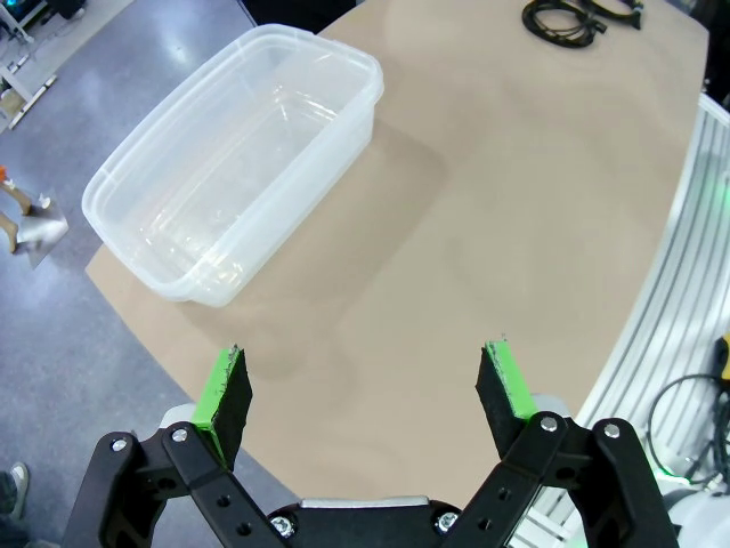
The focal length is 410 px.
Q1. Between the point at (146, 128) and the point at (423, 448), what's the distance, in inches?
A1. 18.3in.

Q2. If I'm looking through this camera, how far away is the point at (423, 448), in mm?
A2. 378mm.

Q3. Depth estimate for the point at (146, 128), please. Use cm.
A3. 41.5cm.

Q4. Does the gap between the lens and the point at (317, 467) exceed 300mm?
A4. Yep.

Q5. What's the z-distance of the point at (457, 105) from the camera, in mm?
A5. 517mm.

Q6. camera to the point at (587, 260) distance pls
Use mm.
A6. 429mm.

